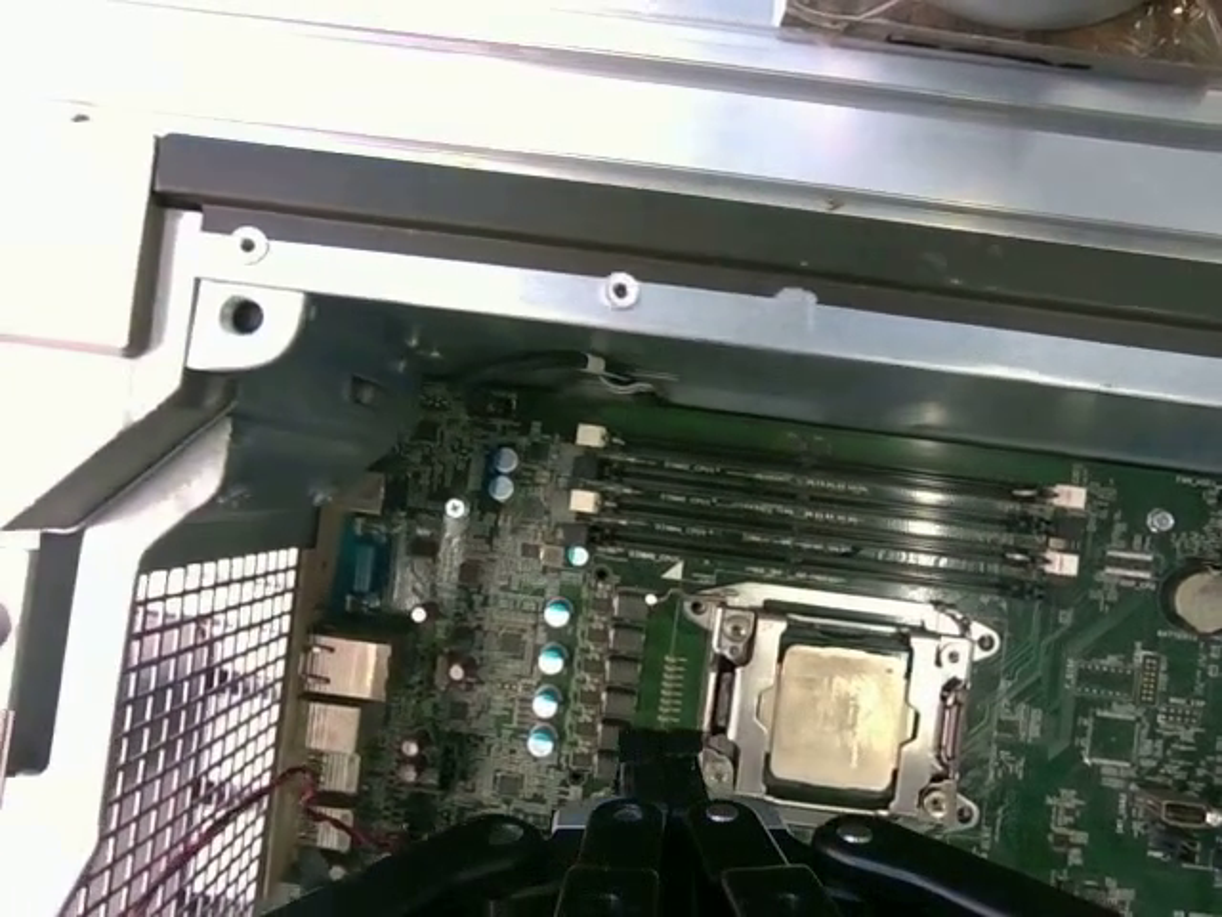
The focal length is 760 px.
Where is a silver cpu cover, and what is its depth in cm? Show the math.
Position in the image: (837, 692)
Edge pixels: (707, 696), (961, 726)
Apparent size = sqrt((961 - 707)^2 + (726 - 696)^2) = 256 px
True size ≈ 8.1 cm
Distance from the camera = focal length * true size / apparent size = 760 * 8.1 / 256 = 24.0 cm
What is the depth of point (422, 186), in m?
0.099
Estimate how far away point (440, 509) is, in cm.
24.8
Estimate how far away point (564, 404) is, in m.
0.247
